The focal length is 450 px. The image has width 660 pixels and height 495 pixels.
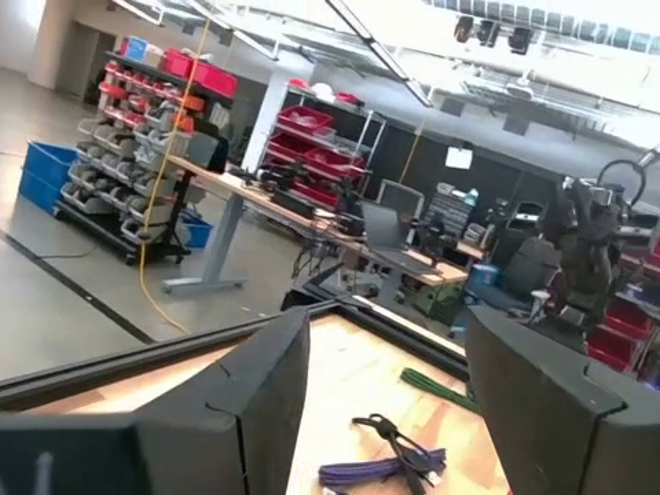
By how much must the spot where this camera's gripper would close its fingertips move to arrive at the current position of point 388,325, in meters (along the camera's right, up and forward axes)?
(0.099, -0.130, 0.750)

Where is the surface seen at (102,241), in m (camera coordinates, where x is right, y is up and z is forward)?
(-1.651, 0.044, 3.301)

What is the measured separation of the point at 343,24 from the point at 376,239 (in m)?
4.029

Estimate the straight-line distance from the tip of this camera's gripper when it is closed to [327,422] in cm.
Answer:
41.8

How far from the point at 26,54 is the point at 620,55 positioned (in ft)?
22.849

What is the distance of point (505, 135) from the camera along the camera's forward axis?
15.885 ft

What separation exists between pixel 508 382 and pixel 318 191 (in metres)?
2.928

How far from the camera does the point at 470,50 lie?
455.3cm

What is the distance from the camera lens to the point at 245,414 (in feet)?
0.203

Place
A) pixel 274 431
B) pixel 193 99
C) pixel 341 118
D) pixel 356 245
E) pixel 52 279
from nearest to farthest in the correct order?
pixel 274 431
pixel 356 245
pixel 52 279
pixel 193 99
pixel 341 118

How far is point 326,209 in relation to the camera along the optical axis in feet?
8.733

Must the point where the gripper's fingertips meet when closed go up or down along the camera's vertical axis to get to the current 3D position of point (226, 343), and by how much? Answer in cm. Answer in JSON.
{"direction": "down", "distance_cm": 10.1}

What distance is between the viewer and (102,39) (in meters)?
6.038

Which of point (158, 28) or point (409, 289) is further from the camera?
point (158, 28)

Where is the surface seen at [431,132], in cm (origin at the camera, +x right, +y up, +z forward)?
(116.9, 132.4, 510.5)

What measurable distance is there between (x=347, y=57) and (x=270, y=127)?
4.233 ft

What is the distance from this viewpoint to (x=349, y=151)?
5.229 metres

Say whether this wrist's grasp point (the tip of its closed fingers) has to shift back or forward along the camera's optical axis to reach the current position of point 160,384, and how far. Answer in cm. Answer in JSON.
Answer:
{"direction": "forward", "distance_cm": 34.1}

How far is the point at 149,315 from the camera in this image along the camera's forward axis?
8.268 feet

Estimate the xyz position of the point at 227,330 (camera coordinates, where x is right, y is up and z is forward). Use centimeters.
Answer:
(-13.1, -10.7, 57.9)

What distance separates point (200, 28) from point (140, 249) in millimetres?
3739

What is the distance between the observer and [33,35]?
597.4 centimetres

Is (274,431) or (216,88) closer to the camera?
(274,431)

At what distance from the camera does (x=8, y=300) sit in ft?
7.015

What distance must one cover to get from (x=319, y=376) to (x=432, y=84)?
5.196m

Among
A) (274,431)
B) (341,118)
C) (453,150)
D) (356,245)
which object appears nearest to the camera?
(274,431)

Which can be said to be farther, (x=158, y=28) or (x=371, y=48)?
(x=158, y=28)
